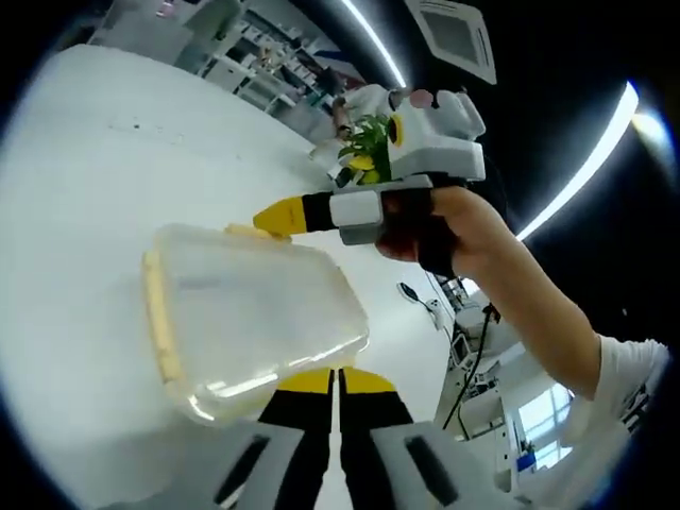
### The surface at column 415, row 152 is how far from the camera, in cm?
about 13 cm

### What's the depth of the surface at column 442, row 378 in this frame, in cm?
about 49 cm

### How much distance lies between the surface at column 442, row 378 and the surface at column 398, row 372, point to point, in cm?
about 25 cm

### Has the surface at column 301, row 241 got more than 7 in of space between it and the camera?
yes

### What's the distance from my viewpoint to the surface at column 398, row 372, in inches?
about 14 in

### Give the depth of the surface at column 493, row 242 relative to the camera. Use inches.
about 5 in

